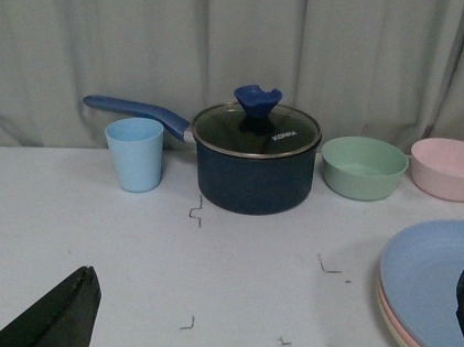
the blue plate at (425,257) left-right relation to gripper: right
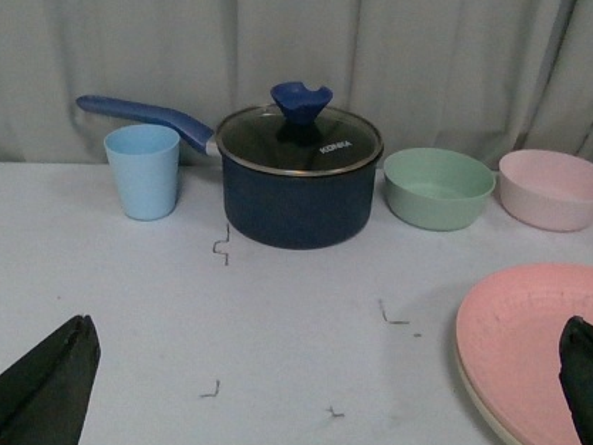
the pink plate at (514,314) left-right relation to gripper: right
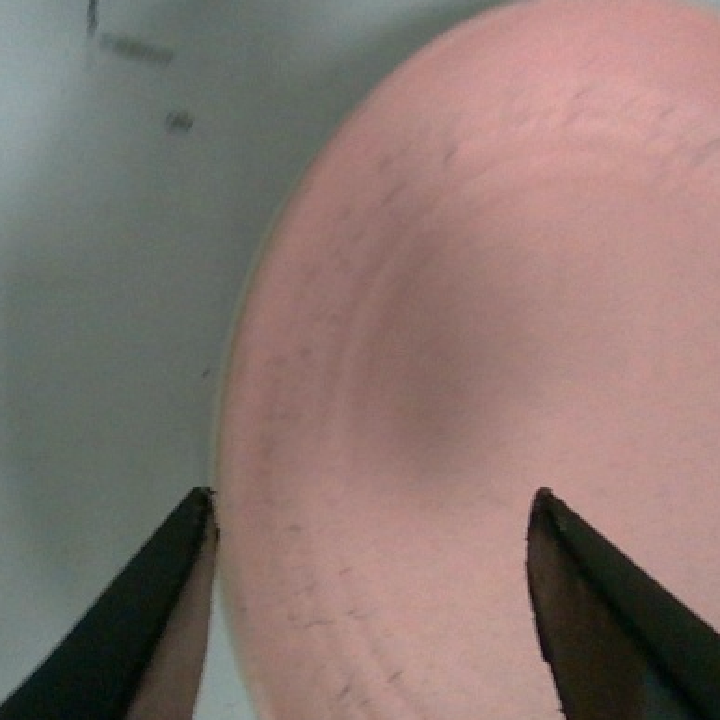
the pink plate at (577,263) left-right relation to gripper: right
